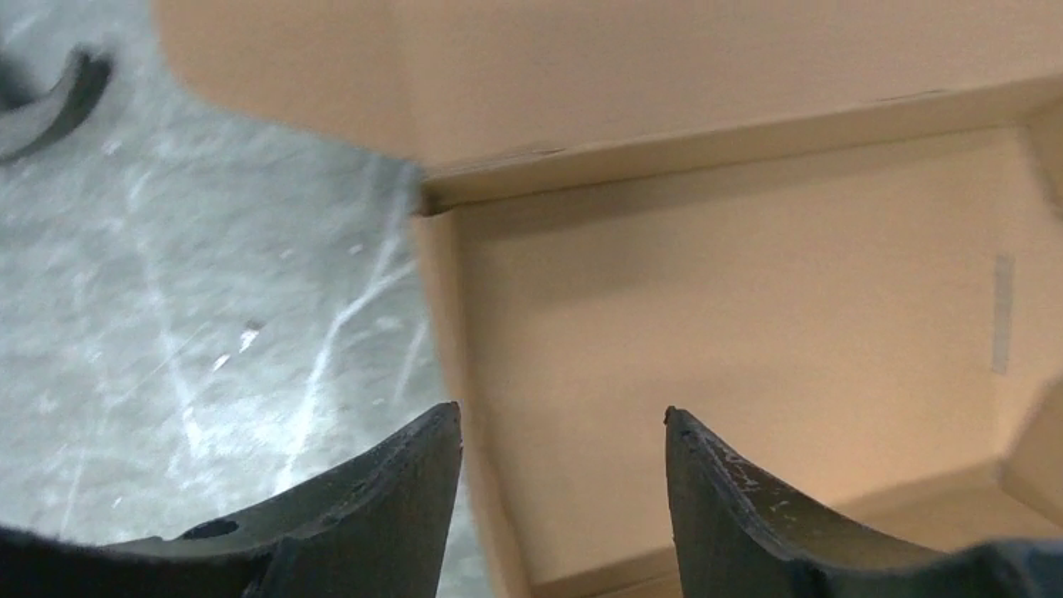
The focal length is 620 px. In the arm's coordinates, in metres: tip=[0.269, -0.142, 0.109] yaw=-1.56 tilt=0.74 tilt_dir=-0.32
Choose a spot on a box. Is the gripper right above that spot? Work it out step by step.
Box: pixel (796, 219)
Going straight down, the gripper lands at: (502, 343)
Gap right in the picture ≈ 0.124 m
Gap up in the picture ≈ 0.049 m
Picture right, in the arm's axes = (cos(yaw), sin(yaw)) = (cos(-1.56), sin(-1.56)) = (0.011, -1.000)
Picture up, in the arm's axes = (-sin(yaw), cos(yaw)) = (1.000, 0.011)
Move = gap right × picture right + gap up × picture up = 0.124 × (0.011, -1.000) + 0.049 × (1.000, 0.011) = (0.050, -0.123) m
Target = tip + move = (0.269, -0.142) + (0.050, -0.123) = (0.319, -0.265) m
Distance to move = √(0.050² + (-0.123)²) = 0.133 m
Lined up (within 0.02 m)? 0.133 ≥ 0.02, so no
